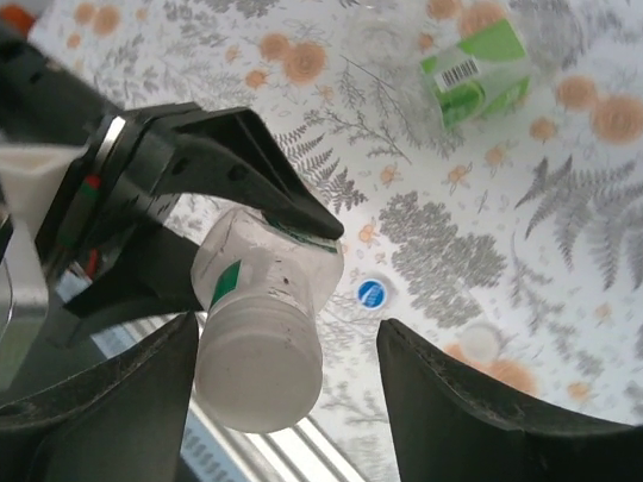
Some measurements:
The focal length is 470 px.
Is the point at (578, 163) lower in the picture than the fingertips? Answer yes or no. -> No.
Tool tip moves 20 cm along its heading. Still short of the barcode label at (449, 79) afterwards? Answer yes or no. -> Yes.
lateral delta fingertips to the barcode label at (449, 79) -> Right: 128 mm.
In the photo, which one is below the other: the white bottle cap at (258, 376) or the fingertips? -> The white bottle cap at (258, 376).
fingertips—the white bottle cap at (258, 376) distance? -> Approximately 18 mm.
